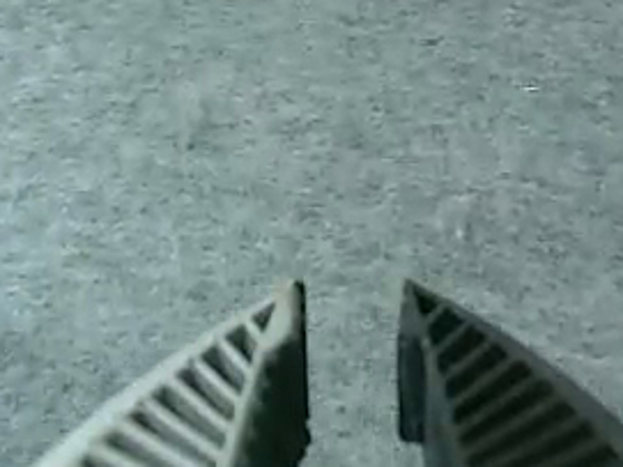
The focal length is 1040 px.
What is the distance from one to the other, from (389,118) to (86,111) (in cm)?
11.3

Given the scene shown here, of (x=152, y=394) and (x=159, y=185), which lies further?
(x=159, y=185)

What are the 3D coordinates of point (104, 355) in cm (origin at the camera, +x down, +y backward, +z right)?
(3.4, -30.5, -5.8)

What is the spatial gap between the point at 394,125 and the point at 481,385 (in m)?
0.260

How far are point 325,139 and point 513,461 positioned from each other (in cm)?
27.2

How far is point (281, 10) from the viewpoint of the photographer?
1.409 ft

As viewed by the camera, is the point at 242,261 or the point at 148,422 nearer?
the point at 148,422

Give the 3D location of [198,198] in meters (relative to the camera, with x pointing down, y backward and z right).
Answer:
(-0.012, -0.350, -0.037)

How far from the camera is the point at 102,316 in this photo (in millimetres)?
315

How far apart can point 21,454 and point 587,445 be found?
21.3 centimetres

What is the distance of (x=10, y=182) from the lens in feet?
1.194

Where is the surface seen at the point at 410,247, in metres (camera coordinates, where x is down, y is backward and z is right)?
(0.004, -0.325, 0.031)

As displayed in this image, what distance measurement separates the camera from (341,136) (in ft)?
1.204

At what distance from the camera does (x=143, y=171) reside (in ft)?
1.191

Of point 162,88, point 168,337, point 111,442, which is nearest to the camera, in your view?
point 111,442

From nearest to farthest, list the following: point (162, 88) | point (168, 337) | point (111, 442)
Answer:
point (111, 442)
point (168, 337)
point (162, 88)

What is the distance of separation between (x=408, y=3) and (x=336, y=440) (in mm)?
214

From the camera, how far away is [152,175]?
361 mm

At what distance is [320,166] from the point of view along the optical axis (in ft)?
1.167

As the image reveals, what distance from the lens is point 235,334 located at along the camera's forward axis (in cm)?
12.7

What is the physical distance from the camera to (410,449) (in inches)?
10.70
